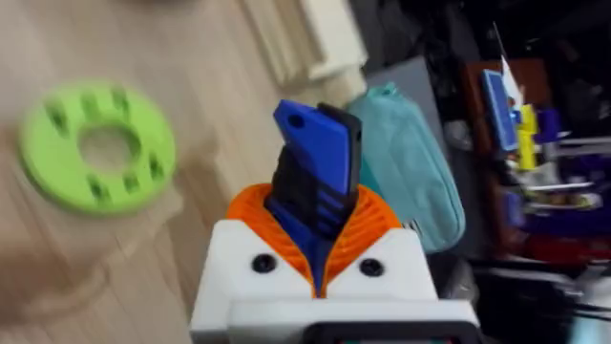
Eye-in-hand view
Q1. I wonder if the spot at (404, 23) is further away from the camera than the spot at (369, 262).
A1. yes

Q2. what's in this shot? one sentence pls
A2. A gripper with orange fingers holds a blue and black object over a wood-look surface, with a green ring and a teal pouch nearby.

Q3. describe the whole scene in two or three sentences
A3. A white gripper with orange fingers is holding a blue and black item above a light wood-look surface. A lime green ring with dark cutouts lies on the left, and a teal pouch is to the right of the held item. The right side is a dark, blurry clutter of items, including something yellow and some blue pieces.

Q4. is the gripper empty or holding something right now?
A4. holding something

Q5. Judging by depth only, is the spot at (289, 53) nearer to the viewer than the spot at (28, 311)?
A5. no

Q6. Of the two, the spot at (162, 151) and the point located at (315, 163), which one is farther back? Answer in a sentence.
A6. I think the spot at (162, 151).

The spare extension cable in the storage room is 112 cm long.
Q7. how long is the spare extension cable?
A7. The spare extension cable is 112 cm long.

Q8. Report the depth value at the spot at (25, 243). Answer in a sentence.
A8. The spot at (25, 243) sits about 20.0 cm away.

